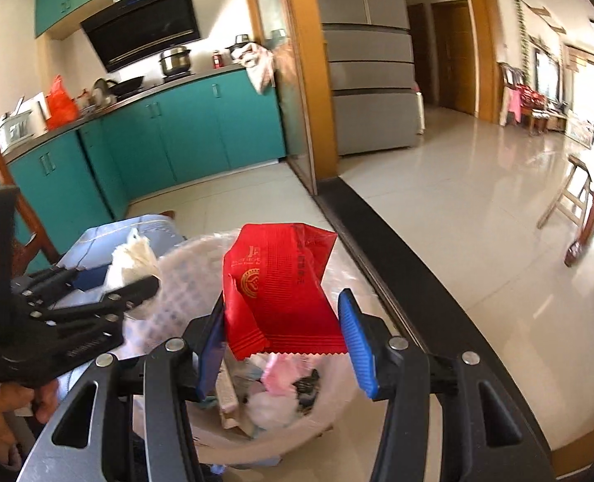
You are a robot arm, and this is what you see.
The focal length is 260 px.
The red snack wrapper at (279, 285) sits 11.3 cm from the camera.
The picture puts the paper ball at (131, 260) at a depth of 17.7 cm.
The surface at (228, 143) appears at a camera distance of 164.8 cm.
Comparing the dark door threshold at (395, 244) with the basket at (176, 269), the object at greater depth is the dark door threshold.
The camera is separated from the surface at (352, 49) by 130.2 cm.
